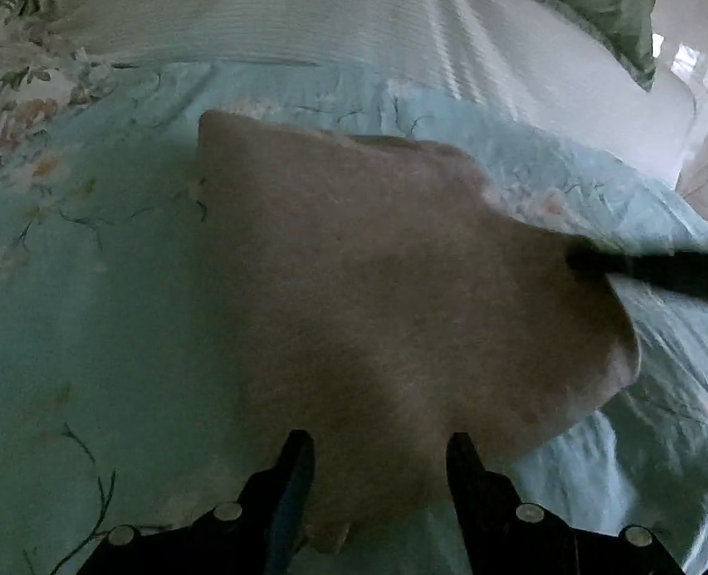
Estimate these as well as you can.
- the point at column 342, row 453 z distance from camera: 13 centimeters
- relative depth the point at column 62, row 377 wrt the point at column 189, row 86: -26 centimeters
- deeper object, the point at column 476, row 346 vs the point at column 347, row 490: the point at column 476, row 346
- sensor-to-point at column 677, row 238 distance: 45 centimeters
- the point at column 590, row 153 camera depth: 59 centimeters
